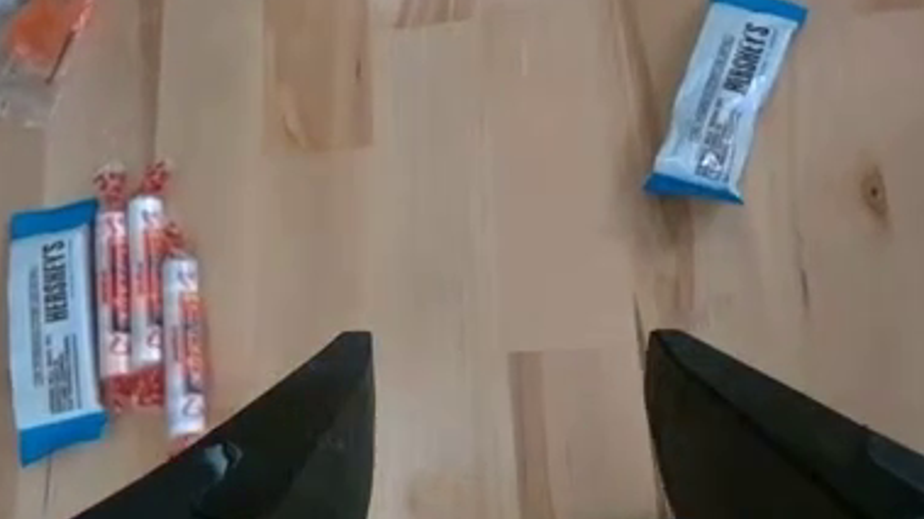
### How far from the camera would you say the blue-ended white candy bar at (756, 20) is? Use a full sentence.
The scene depth at the blue-ended white candy bar at (756, 20) is 27.7 cm.

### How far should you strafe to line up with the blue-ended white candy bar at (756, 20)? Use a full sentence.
To be in line with the blue-ended white candy bar at (756, 20), the fingertips should slide 9.4 cm right.

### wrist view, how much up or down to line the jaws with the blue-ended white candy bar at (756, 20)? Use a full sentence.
Relative to where the jaws point in the wrist view, the blue-ended white candy bar at (756, 20) is 3.0 cm up.

